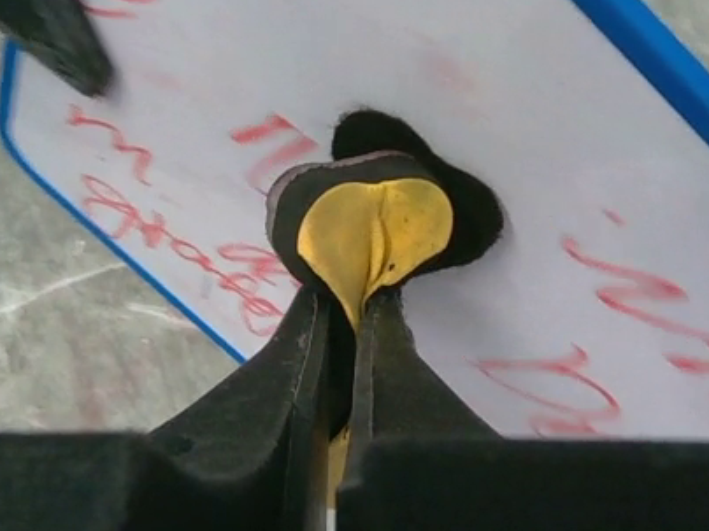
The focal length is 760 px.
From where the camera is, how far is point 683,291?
14.2cm

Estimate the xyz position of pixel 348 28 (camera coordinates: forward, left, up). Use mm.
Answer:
(132, 1, 42)

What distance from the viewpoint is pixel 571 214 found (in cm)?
14.0

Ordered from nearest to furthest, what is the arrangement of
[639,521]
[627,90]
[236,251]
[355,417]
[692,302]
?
1. [639,521]
2. [355,417]
3. [627,90]
4. [692,302]
5. [236,251]

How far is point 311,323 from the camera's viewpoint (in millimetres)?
120

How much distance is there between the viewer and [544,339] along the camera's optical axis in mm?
173

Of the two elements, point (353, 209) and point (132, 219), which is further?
point (132, 219)

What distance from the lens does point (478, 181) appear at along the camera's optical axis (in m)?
0.144

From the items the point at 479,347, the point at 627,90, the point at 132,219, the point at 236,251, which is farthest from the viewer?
the point at 132,219

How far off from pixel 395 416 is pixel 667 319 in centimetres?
8.6

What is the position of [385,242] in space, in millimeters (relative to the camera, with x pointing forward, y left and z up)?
(134, -5, 4)

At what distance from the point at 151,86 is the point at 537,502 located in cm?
16.8

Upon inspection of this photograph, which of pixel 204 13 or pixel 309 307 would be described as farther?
pixel 204 13

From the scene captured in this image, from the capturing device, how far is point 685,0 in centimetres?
28.9

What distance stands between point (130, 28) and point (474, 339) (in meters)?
0.108

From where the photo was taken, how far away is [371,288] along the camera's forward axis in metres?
0.134

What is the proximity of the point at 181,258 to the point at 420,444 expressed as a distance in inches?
8.62

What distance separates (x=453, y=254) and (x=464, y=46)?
4.4 centimetres

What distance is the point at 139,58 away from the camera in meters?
0.175

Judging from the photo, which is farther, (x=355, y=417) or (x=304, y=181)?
(x=304, y=181)

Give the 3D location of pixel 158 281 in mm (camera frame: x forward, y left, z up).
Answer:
(275, 70, -5)

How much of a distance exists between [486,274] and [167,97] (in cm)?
8.6

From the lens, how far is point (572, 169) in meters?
0.132
